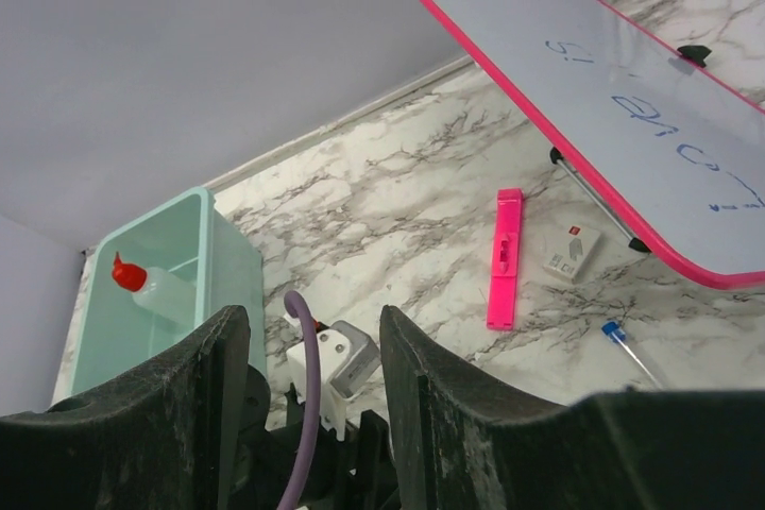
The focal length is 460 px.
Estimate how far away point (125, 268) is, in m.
0.593
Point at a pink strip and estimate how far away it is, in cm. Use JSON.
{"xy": [506, 247], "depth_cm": 48.2}
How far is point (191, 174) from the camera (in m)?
0.828
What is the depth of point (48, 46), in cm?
60.4
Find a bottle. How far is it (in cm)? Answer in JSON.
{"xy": [162, 292], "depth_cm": 63.0}
